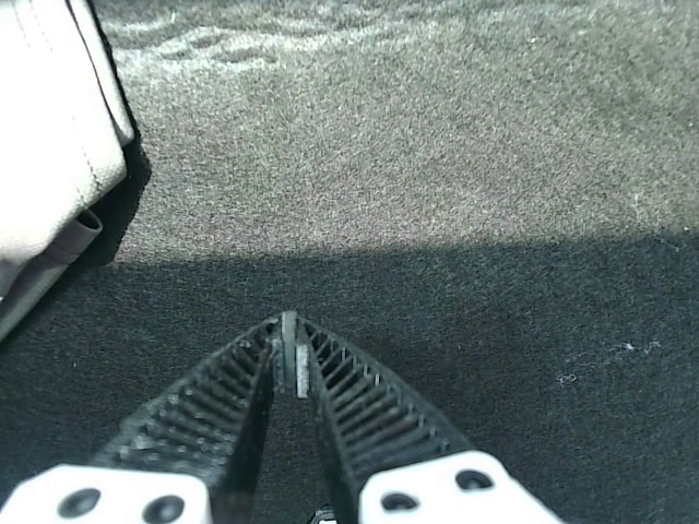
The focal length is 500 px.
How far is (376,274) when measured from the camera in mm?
191

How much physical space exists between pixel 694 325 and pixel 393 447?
175 millimetres

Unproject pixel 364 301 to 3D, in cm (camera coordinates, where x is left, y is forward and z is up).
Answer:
(-1.1, 19.4, -1.8)

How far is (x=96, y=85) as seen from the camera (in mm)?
167

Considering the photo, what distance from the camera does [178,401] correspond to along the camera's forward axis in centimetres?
9.4

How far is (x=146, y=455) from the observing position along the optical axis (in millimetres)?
81

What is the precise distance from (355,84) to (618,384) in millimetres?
160

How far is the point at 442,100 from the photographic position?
0.566 feet

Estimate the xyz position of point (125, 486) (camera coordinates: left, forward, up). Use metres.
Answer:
(0.031, 0.072, -0.033)

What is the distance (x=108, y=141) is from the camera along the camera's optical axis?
0.170m

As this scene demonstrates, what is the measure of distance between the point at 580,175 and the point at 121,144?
0.164 m

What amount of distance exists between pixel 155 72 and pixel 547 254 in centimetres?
15.6

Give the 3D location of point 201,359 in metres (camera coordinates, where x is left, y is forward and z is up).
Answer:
(0.055, 0.201, -0.042)

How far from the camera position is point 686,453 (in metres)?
0.216

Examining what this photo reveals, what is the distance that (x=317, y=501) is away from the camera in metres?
0.220

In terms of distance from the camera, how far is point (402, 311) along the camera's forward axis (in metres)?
0.196

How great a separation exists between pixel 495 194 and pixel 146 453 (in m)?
0.145

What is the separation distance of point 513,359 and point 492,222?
5.9cm
